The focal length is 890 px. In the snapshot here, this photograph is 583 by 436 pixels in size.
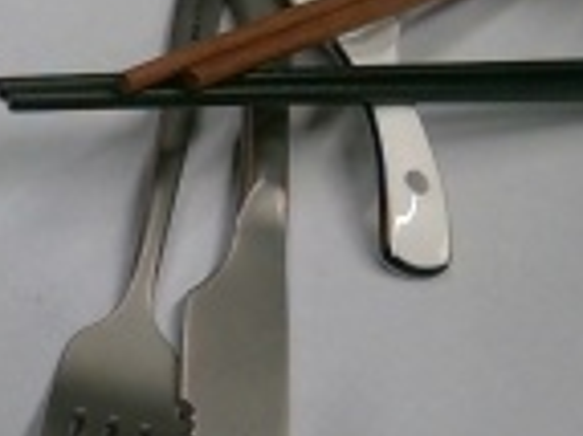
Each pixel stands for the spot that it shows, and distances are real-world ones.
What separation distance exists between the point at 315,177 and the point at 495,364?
60mm

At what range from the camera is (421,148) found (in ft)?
0.712

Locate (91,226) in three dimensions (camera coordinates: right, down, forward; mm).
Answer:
(-43, 2, 186)

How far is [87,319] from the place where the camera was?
168mm

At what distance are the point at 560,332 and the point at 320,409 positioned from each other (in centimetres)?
6.4

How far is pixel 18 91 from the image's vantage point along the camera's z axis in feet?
0.565

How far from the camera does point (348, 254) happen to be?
0.203m

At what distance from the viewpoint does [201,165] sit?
0.209 meters

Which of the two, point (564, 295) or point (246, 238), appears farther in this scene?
point (564, 295)

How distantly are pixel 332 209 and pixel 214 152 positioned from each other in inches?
1.21

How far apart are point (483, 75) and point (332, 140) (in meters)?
0.041

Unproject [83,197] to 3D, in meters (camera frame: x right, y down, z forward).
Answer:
(-0.046, -0.005, 0.192)

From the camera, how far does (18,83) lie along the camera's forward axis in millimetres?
173

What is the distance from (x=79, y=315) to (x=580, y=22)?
211mm

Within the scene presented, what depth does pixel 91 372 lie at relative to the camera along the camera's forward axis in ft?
0.516

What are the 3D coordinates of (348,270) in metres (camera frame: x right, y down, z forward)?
(0.012, 0.012, 0.200)

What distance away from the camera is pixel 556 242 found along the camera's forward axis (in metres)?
0.228

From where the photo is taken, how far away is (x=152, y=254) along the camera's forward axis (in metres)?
0.182

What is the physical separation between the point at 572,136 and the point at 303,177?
0.087m
